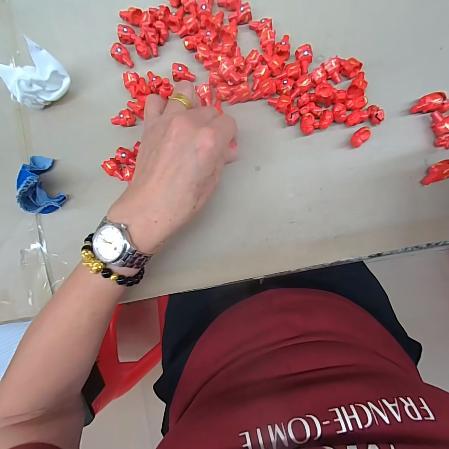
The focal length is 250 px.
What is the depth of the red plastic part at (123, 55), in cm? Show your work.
Endpoints: (110, 47), (134, 65)
True span: about 3.3 cm
Span in the image = sqrt((134 - 110)^2 + (65 - 47)^2) = 30 px
Depth = focal length * true span / span in the image = 250 * 3.3 / 30 = 27.5 cm
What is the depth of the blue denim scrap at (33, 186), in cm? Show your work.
Endpoints: (41, 156), (41, 214)
True span: about 6.1 cm
Span in the image = 214 - 156 = 58 px
Depth = focal length * true span / span in the image = 250 * 6.1 / 58 = 26.3 cm
